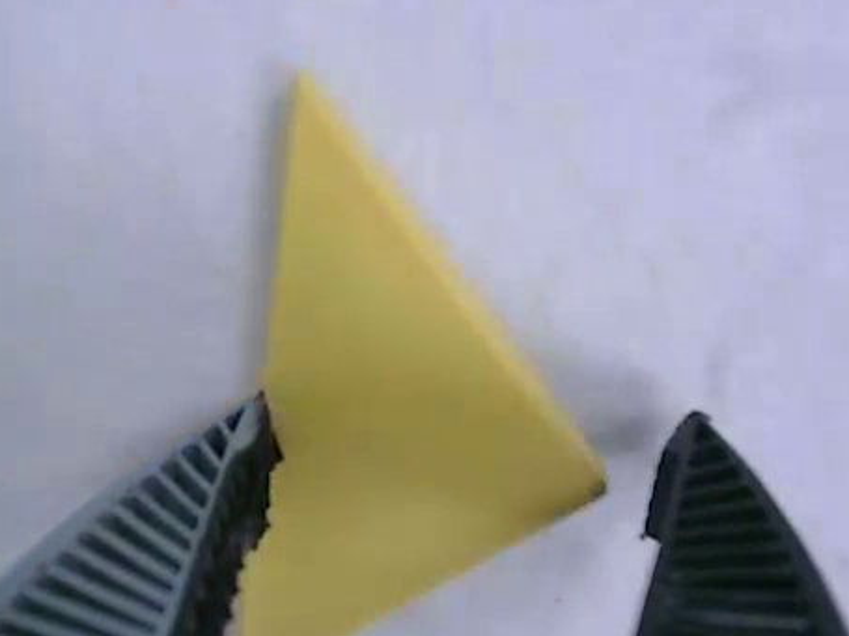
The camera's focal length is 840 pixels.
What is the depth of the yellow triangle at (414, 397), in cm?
11.9
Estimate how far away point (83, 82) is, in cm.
11.7
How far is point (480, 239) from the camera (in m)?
0.12
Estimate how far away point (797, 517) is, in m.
0.12
